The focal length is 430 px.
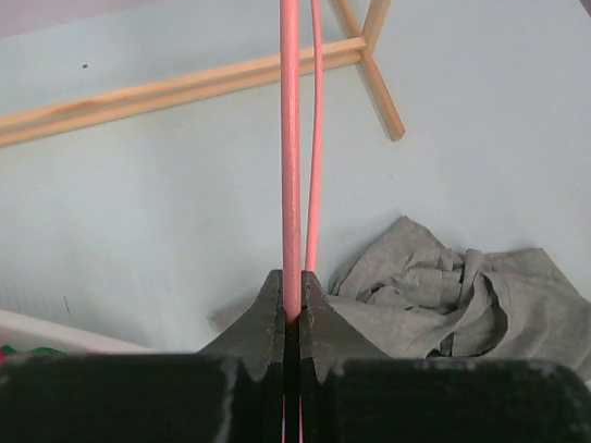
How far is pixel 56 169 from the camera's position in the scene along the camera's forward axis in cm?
53.0

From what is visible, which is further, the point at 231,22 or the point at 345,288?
the point at 231,22

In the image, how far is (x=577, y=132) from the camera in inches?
24.13

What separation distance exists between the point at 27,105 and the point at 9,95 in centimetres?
2.9

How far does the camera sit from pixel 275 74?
583 millimetres

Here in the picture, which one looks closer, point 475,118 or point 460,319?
point 460,319

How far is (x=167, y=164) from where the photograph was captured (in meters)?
0.544

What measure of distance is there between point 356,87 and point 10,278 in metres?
0.500

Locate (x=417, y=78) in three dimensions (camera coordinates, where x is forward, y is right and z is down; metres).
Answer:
(0.616, 0.177, -0.206)

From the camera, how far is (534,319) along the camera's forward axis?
0.499 metres

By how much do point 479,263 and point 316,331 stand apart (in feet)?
1.514

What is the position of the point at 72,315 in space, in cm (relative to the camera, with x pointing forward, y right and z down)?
(48.0, -25.4, 10.6)

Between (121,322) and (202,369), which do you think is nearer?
(202,369)

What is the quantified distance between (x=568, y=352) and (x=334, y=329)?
0.518 m

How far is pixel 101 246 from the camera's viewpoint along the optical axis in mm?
506

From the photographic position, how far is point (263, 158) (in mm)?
558

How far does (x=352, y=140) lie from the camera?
0.576 m
